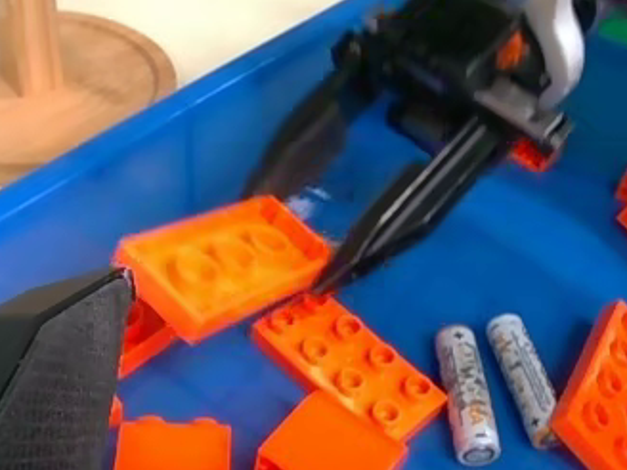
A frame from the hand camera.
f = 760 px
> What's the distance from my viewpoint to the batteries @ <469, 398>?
The photo places the batteries @ <469, 398> at a depth of 231 millimetres.
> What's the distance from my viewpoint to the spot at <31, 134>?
The photo places the spot at <31, 134> at a depth of 316 millimetres.
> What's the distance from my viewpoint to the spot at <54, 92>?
The photo places the spot at <54, 92> at a depth of 336 millimetres.
